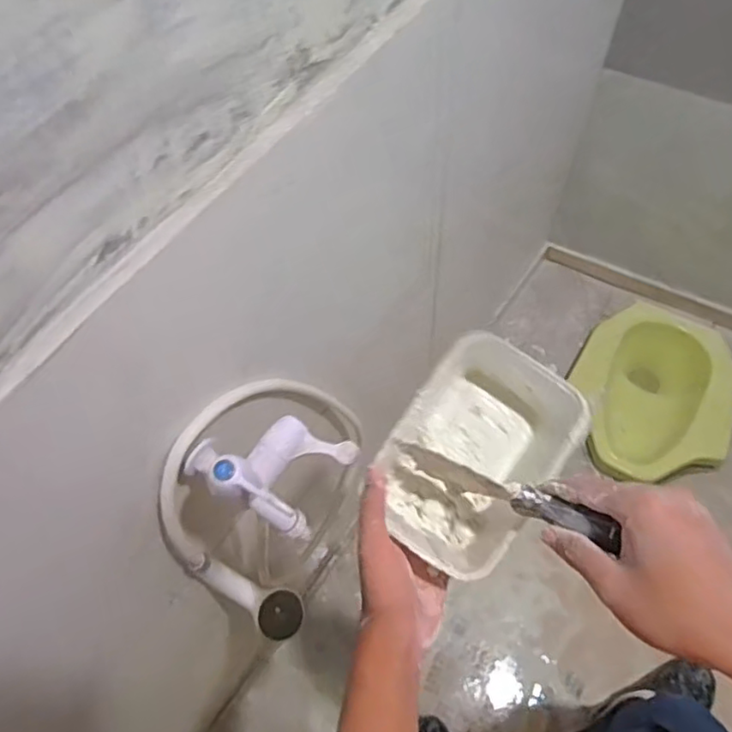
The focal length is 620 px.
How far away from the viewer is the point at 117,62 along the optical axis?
35.2 cm

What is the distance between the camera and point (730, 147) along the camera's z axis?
1.327 meters

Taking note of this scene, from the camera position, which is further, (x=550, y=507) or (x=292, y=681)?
(x=292, y=681)

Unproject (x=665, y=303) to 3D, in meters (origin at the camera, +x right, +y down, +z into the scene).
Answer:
(0.772, -0.162, 1.592)

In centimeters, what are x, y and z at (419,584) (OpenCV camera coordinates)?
(4.3, 17.5, 49.6)

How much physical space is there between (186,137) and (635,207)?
1.335m

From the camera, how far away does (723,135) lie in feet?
4.310

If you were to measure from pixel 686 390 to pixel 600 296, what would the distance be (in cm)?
30.8

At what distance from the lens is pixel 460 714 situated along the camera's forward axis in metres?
1.227

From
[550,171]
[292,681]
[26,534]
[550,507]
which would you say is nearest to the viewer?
[550,507]

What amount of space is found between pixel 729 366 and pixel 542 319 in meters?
0.442

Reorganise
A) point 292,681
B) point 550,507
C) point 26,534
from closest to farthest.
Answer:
point 550,507
point 26,534
point 292,681

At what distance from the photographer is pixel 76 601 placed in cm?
56.6

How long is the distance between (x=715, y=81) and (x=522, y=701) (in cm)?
131.0

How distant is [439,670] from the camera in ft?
4.092

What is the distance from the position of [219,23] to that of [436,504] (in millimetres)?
398

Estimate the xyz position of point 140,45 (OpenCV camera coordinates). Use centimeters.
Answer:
(-13.1, -18.6, 35.8)

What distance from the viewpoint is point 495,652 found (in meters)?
1.273

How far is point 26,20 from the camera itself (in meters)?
0.302

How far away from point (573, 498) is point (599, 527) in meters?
0.024

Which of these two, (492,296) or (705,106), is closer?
(705,106)

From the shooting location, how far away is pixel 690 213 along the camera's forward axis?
1455mm

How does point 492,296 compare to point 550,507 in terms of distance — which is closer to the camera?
point 550,507
